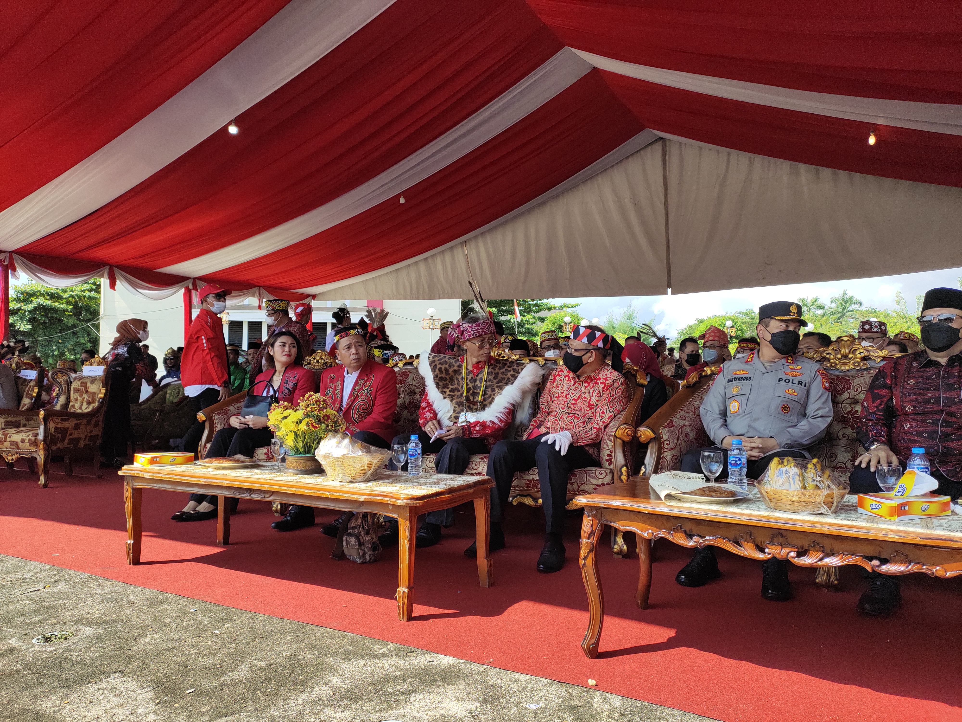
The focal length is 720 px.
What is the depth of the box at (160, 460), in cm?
345.3
